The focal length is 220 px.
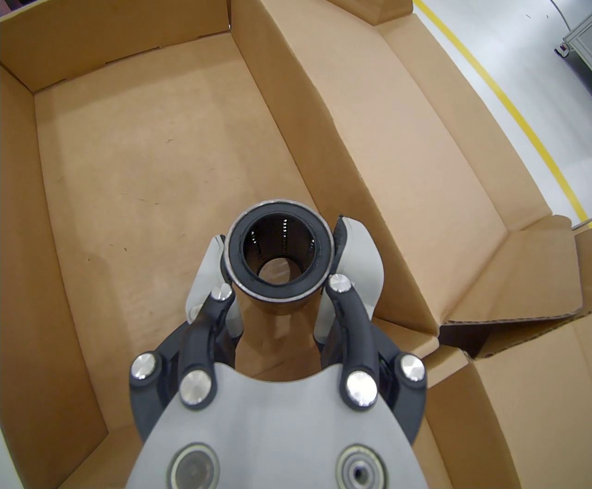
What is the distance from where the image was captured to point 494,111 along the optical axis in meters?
1.10

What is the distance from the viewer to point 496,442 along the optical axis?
0.10 m

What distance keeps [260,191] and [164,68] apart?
158 mm

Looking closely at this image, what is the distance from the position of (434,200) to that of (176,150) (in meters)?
0.21

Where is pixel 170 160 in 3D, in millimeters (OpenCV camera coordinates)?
(-100, -63, 185)

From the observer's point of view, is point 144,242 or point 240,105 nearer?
point 144,242

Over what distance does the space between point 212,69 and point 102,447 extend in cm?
31.0

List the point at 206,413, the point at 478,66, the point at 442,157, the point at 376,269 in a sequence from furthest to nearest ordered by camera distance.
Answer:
the point at 478,66
the point at 442,157
the point at 376,269
the point at 206,413

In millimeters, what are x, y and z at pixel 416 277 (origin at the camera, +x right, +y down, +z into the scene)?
(67, 22, 115)

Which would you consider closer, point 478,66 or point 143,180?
point 143,180

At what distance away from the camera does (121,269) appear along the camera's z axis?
0.536 feet

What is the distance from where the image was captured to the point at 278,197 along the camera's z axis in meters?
0.19

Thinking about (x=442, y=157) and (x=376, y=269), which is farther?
(x=442, y=157)

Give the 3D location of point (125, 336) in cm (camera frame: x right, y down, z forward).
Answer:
(-11.8, 7.3, 15.4)

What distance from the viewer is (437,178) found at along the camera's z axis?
16.7 centimetres

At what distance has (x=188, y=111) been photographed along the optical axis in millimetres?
196

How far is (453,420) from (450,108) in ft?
1.02

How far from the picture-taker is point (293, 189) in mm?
190

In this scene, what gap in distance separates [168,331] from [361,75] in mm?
251

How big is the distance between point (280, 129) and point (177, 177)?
98mm

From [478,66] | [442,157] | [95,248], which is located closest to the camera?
[95,248]

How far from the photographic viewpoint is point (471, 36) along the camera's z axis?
1.26 m

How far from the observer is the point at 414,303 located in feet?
0.39
